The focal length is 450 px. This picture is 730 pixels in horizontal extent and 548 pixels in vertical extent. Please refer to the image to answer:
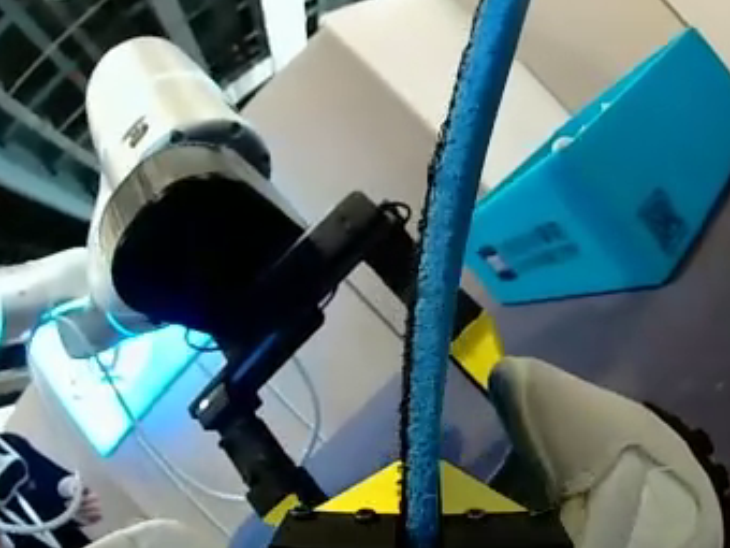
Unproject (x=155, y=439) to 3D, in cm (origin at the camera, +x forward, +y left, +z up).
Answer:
(168.8, 91.0, -67.9)

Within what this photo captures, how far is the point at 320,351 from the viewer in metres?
1.97

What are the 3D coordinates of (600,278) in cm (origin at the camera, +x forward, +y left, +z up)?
(38.5, -22.0, -0.2)

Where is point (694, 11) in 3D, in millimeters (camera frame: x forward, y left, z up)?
(1429, -1477, 1278)

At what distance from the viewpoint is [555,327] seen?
43.5cm

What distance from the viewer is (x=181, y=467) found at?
1.71 meters

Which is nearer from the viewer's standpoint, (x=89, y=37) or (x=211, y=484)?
(x=211, y=484)

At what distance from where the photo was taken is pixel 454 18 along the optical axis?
192.1cm

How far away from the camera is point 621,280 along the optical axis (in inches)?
14.10

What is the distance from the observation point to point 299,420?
1834 millimetres

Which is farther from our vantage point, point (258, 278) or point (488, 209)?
point (488, 209)

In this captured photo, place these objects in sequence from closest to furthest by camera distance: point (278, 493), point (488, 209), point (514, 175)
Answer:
point (278, 493)
point (488, 209)
point (514, 175)

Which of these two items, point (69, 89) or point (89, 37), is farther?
point (69, 89)

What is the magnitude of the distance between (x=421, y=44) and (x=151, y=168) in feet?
6.27

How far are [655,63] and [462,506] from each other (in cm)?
43.8

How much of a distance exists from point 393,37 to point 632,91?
5.393ft

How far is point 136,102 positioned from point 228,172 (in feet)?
0.47

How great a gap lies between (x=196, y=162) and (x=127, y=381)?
1.81 m

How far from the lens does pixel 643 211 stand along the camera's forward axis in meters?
0.31

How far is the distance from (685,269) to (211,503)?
6.532ft

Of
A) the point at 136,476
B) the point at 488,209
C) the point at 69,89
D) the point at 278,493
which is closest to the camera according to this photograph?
the point at 278,493

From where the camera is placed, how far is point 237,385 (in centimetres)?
19.6

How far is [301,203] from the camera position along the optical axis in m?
1.93
